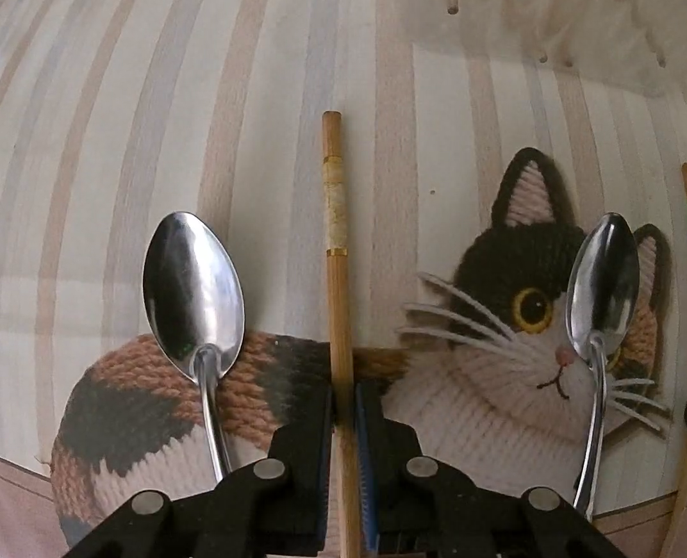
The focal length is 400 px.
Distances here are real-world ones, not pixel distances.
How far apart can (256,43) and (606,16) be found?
0.147 metres

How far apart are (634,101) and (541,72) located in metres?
0.057

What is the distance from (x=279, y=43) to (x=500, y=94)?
0.096m

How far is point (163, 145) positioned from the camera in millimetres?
140

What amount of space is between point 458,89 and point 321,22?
0.220 ft

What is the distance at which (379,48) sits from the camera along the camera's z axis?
0.145 metres

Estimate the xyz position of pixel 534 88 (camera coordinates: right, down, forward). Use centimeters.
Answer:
(8.4, -8.4, 14.3)

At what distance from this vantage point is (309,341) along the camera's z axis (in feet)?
0.425

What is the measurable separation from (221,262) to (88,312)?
2.59 inches

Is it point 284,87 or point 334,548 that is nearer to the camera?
point 334,548

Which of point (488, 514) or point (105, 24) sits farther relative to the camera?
point (105, 24)

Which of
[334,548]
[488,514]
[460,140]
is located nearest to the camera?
[488,514]

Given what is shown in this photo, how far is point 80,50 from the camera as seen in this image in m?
0.149

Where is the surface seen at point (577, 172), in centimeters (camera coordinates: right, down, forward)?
(9.6, -4.4, 13.8)

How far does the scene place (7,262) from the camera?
134mm

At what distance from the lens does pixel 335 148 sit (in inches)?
5.34

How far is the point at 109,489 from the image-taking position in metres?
0.122

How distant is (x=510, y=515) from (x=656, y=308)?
128mm

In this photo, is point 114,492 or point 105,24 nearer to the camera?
point 114,492

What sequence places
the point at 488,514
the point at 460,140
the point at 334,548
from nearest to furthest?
the point at 488,514 → the point at 334,548 → the point at 460,140

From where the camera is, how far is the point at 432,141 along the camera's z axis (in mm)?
139

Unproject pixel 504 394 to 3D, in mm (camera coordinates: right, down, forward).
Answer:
(57, 40, 127)

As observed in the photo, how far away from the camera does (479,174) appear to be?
0.138 metres
